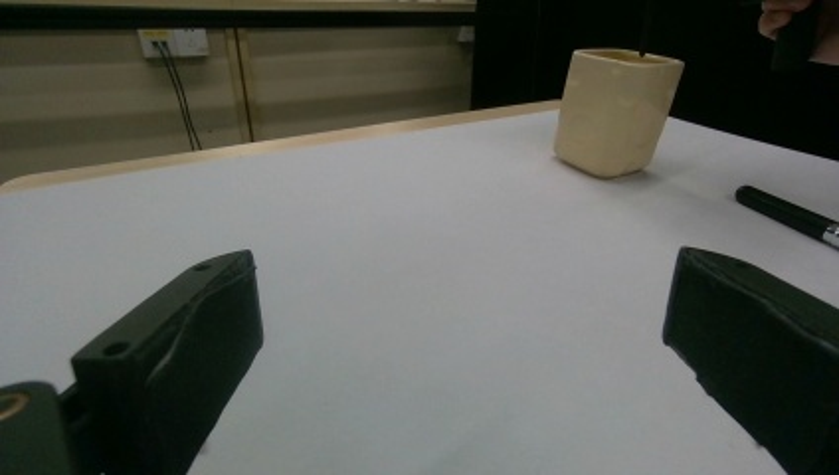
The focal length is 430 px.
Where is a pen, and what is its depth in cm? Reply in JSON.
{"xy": [816, 226], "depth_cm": 33.9}
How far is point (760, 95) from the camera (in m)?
0.885
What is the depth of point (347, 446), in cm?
17.4
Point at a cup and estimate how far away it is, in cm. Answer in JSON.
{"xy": [622, 84], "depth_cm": 37.4}
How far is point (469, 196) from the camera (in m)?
0.374
